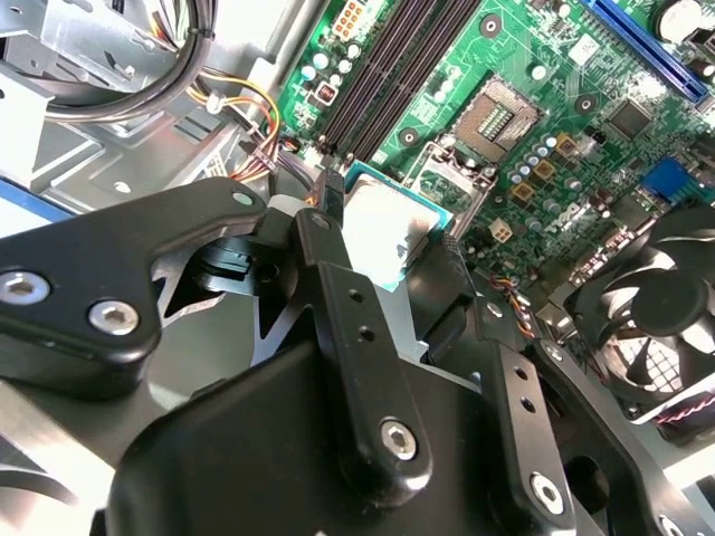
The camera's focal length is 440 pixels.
Between point x=86, y=79 and point x=57, y=466, the greater distance from the camera belongs to point x=86, y=79.
Between point x=132, y=38 and point x=440, y=392, the greater distance from the camera belongs to point x=132, y=38.
Between point x=562, y=123 and point x=453, y=354, the greater distance from the camera belongs to point x=562, y=123.
The camera sees point x=358, y=242 at a depth of 153 millimeters.
